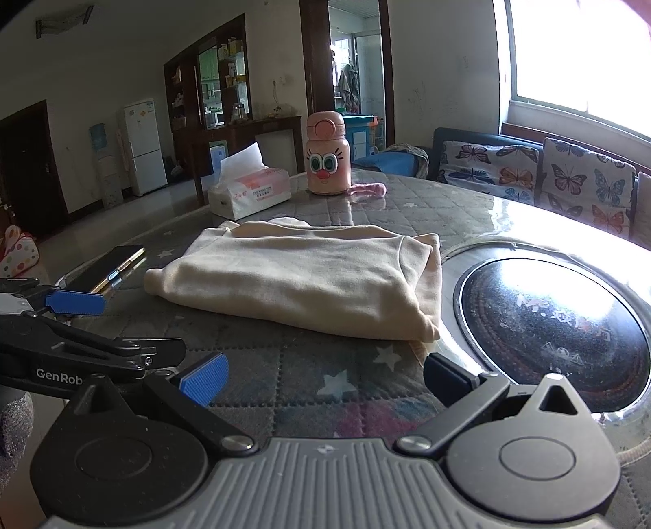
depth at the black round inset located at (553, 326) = 0.21 metres
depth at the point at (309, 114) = 2.45 metres
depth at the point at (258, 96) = 2.70 metres
